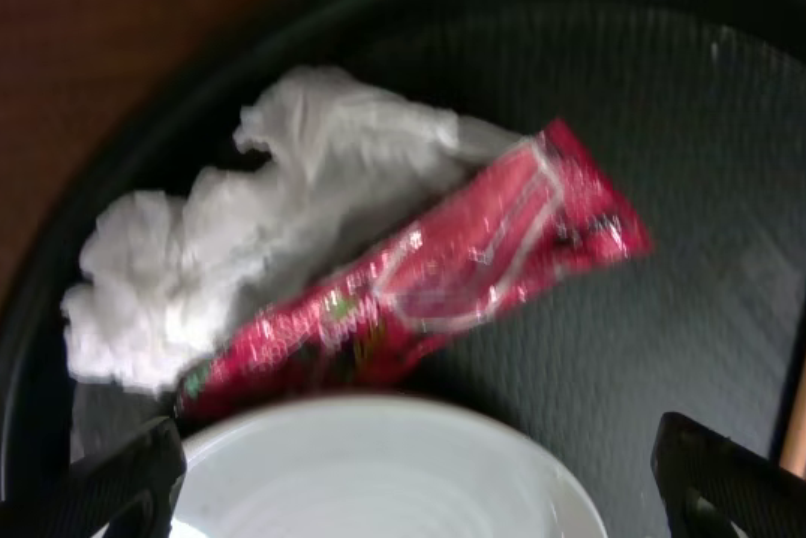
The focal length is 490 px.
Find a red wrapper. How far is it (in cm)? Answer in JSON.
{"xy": [538, 222], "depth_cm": 12.8}
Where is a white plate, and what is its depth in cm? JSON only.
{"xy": [352, 465], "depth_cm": 16.6}
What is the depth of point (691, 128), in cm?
15.1
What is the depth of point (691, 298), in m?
0.169
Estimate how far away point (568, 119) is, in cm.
14.6
